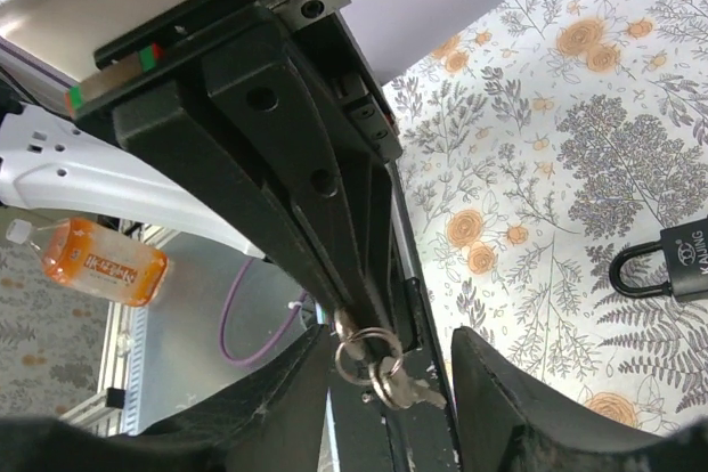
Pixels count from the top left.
How much more forward travel do the fingers need to be level with the matte black padlock seen at [704, 255]?
A) 87.7 cm
B) 13.7 cm
C) 25.5 cm
D) 47.3 cm
=> B) 13.7 cm
What side-to-side motion aligns the claw with the matte black padlock seen at [704, 255]?
A) 20.8 cm left
B) 20.8 cm right
=> B) 20.8 cm right
